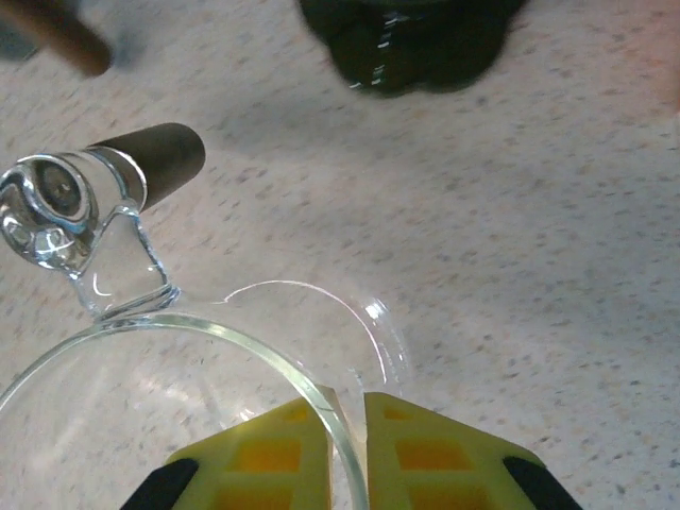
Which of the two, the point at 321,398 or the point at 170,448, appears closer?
the point at 321,398

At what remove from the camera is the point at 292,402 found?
84mm

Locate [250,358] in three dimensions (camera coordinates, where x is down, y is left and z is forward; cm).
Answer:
(4.5, 4.2, 18.9)

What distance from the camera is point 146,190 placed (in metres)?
0.11

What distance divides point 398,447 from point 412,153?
13.7cm

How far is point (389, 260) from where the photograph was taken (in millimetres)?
181

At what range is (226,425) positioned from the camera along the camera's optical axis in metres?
0.19

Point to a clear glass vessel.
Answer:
(213,335)

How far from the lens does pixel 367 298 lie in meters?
0.18

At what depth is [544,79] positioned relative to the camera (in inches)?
6.77

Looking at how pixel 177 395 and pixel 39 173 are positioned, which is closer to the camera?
pixel 39 173

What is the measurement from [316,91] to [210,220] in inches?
2.97

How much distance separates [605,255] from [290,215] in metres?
0.13

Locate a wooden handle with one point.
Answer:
(150, 159)

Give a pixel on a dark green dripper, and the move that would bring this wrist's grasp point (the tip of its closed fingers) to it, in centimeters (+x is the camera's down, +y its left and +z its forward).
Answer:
[409,44], offset (-12.3, -2.6, 7.6)

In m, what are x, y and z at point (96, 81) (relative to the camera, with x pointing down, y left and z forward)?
(-0.087, 0.120, 0.201)

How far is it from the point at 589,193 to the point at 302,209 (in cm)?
12.1

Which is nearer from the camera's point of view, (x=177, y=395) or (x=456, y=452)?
(x=456, y=452)

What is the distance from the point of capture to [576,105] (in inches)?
6.70

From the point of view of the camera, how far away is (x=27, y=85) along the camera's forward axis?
0.677 ft
